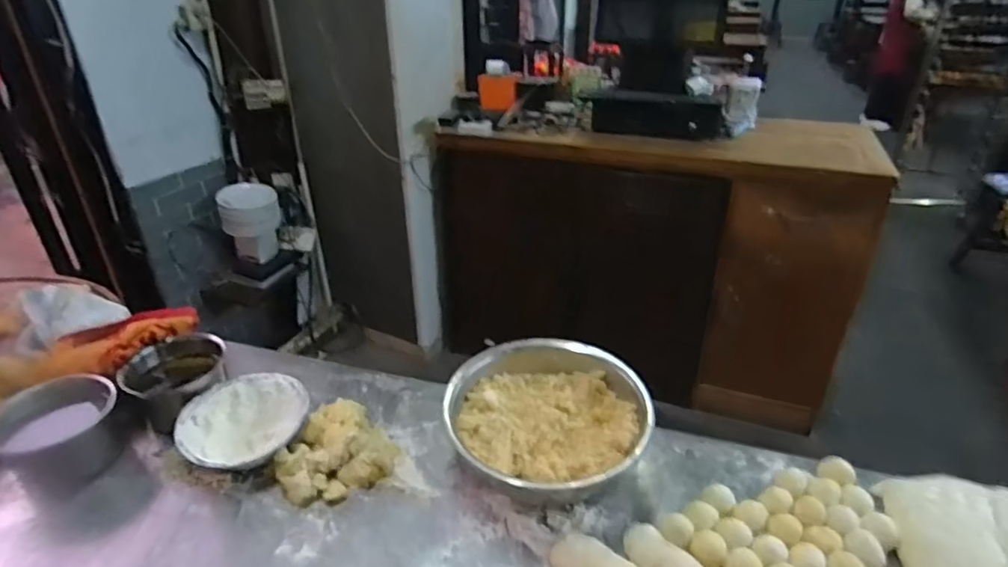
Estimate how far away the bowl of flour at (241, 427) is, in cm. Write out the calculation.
Endpoints: (184, 458), (302, 383)
Real span ~ 21.5 cm
Span in pixels = sqrt((302 - 184)**2 + (458 - 383)**2) = 140 px
Focal length ~ 580 px
Depth = focal length * real span / span in pixels = 580 * 21.5 / 140 = 89.1 cm
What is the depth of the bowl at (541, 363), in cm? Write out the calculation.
Endpoints: (443, 421), (656, 421)
Real span ~ 30.9 cm
Span in pixels = 656 - 443 = 213 px
Depth = focal length * real span / span in pixels = 580 * 30.9 / 213 = 84.1 cm
